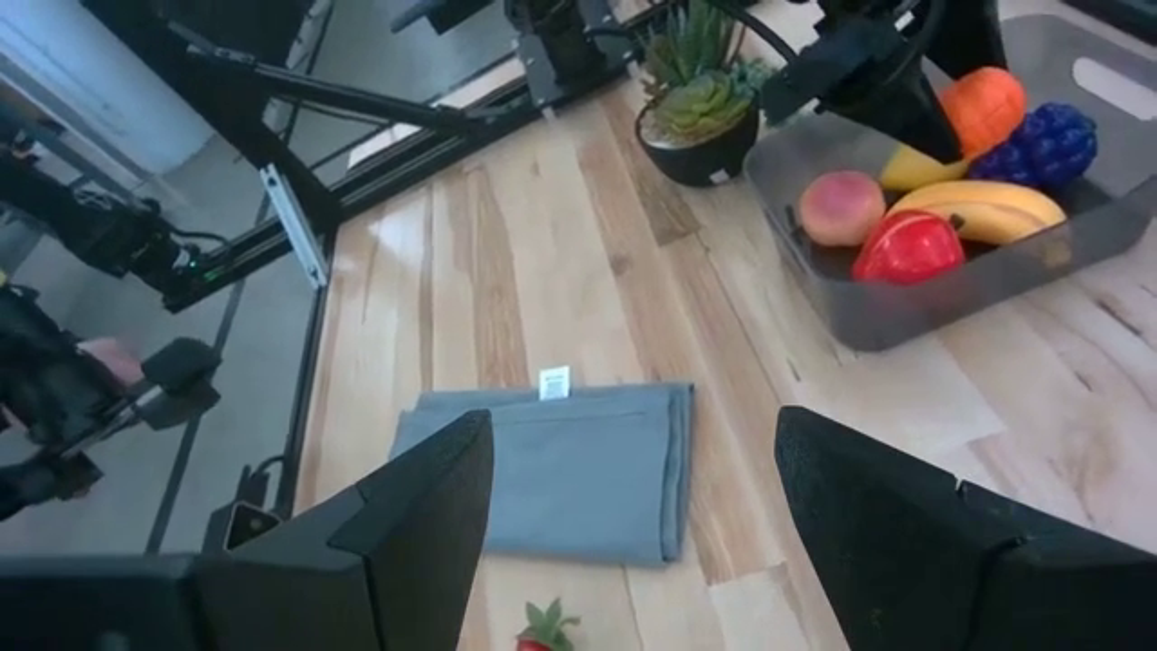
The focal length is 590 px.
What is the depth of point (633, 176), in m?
0.554
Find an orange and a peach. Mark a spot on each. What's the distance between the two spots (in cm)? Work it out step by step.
Orange: at (980, 105), depth ≈ 30.6 cm
Peach: at (837, 205), depth ≈ 37.8 cm
Offset across the image ≈ 5.8 cm
Depth offset = 37.8 − 30.6 = 7.2 cm
Straight-line distance = √(offset across the image² + depth offset²) = √(5.8² + 7.2²) = 9.2 cm
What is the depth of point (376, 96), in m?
0.652
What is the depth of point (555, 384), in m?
0.434
